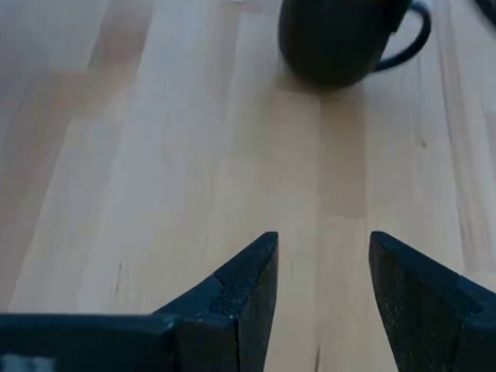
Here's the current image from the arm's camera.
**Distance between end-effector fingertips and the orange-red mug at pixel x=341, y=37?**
Measured at the fingertips, my distance to the orange-red mug at pixel x=341, y=37 is 0.230 m.

